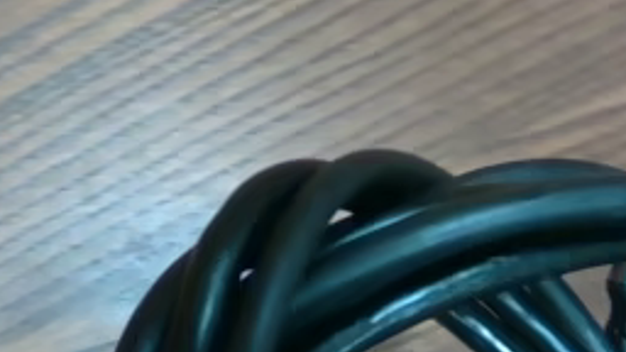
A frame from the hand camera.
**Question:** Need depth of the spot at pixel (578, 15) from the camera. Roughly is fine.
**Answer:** About 34 cm.

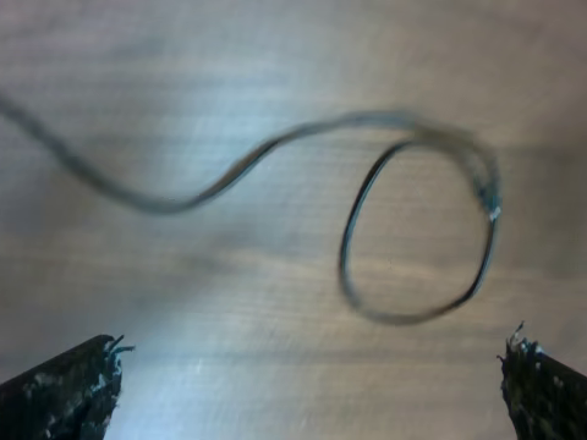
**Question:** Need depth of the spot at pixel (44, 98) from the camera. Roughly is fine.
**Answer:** About 23 cm.

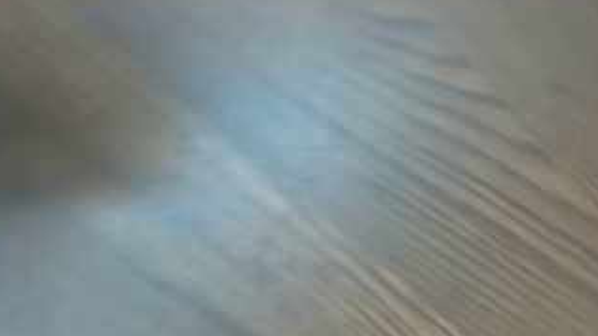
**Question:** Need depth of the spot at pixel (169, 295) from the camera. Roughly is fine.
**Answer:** About 32 cm.

